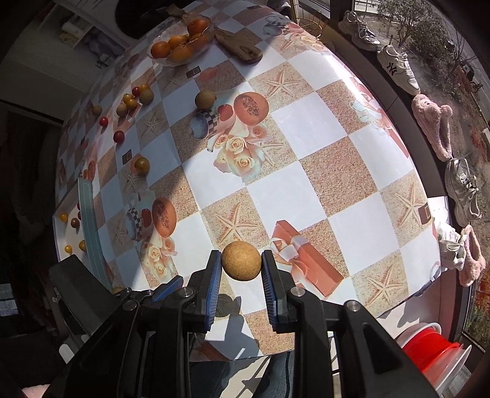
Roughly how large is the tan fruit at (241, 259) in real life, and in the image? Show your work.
True size ≈ 2.5 cm
Opposite edges: (241, 240), (241, 281)
Size in pixels = 281 - 240 = 41 px
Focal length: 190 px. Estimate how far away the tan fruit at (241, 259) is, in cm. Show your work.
Depth = focal length * true size / size in pixels = 190 * 2.5 / 41 = 11.6 cm
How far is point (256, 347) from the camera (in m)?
0.183
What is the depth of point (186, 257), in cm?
21.9
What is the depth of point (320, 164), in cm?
17.8
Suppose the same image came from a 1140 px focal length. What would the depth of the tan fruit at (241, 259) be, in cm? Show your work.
Depth = focal length * true size / size in pixels = 1140 * 2.5 / 41 = 69.5 cm
